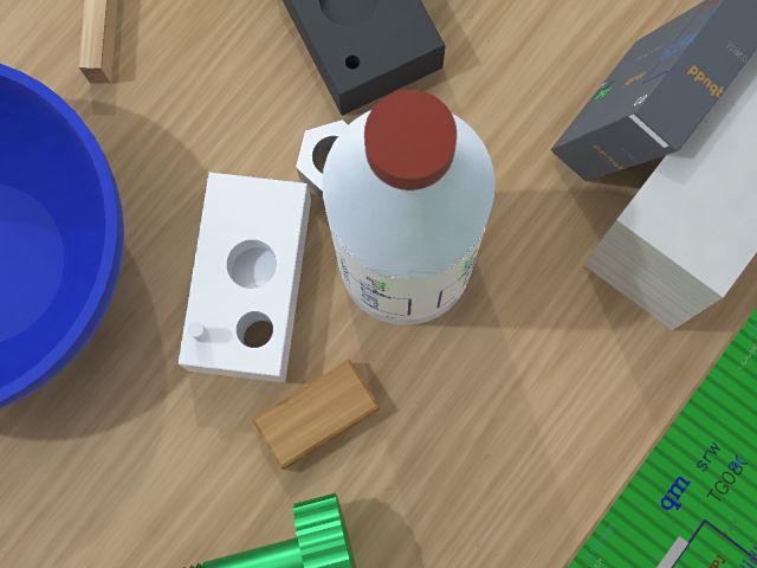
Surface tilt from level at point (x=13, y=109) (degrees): 64 degrees
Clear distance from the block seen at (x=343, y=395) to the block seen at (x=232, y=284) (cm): 0.8 cm
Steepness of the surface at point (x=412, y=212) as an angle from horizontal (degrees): 62 degrees
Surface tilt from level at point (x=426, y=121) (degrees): 0 degrees
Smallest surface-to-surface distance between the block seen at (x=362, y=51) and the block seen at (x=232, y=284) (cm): 4.5 cm
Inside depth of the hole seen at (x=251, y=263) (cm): 1.7 cm
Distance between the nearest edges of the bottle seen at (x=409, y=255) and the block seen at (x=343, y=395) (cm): 2.4 cm
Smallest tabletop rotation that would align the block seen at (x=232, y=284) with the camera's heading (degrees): 11 degrees
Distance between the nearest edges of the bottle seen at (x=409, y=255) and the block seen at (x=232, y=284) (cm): 1.7 cm
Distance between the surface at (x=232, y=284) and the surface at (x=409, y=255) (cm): 13.3 cm
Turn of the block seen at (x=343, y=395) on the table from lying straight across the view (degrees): 32 degrees
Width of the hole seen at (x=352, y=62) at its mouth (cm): 0.7 cm
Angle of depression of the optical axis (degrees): 78 degrees
